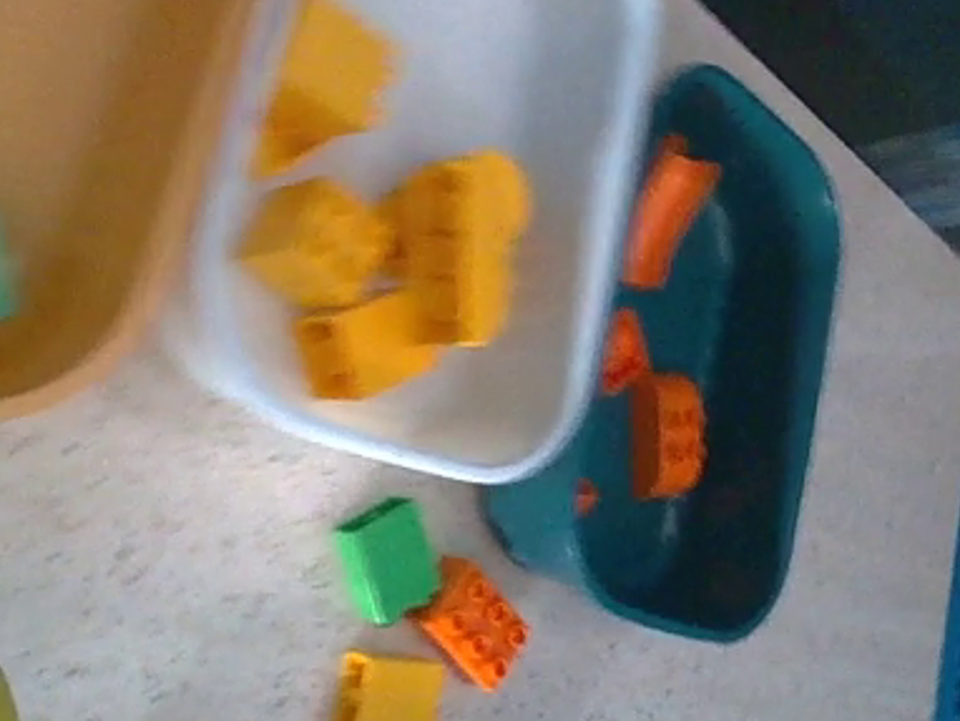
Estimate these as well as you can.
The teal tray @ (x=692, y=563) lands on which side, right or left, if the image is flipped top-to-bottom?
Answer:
right
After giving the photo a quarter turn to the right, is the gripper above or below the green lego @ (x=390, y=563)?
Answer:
below
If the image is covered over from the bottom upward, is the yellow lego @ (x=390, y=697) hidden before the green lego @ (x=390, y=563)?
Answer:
yes
